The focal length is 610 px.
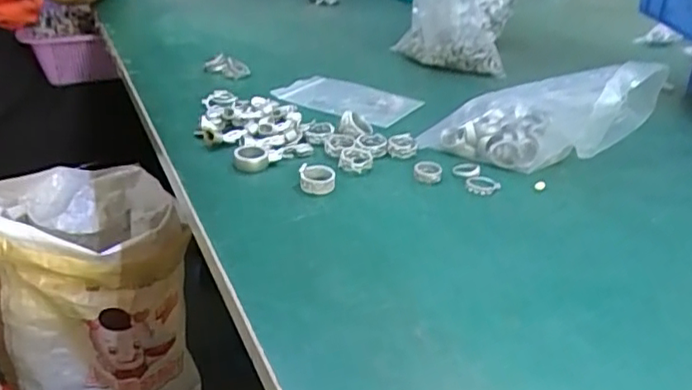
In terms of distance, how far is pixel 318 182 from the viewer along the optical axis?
424 mm

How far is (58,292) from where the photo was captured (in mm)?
691

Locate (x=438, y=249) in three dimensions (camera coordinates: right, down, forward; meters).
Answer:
(0.056, 0.034, 0.371)

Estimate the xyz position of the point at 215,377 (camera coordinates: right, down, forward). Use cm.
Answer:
(-25.1, 35.0, 116.8)

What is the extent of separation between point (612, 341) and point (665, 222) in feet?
0.478

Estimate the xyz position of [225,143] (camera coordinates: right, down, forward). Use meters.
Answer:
(-0.094, -0.041, 0.477)

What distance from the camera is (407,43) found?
0.730 meters

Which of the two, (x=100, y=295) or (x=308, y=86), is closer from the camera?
(x=308, y=86)

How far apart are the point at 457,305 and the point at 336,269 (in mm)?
70

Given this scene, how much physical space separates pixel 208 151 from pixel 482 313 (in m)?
0.253

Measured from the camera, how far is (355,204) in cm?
41.6

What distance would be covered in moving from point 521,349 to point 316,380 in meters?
0.104

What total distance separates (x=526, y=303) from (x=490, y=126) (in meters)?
0.185

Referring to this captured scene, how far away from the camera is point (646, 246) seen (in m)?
0.388

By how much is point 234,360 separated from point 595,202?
899 mm

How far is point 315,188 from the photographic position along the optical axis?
0.424m

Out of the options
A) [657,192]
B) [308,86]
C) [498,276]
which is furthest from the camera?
[308,86]

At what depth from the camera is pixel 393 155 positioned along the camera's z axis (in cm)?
47.9

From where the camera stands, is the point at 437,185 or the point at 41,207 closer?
the point at 437,185

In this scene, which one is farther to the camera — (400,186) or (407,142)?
(407,142)

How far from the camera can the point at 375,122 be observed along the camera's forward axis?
0.534m

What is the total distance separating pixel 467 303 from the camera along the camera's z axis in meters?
0.333

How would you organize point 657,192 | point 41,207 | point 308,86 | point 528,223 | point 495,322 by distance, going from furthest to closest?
point 41,207 → point 308,86 → point 657,192 → point 528,223 → point 495,322
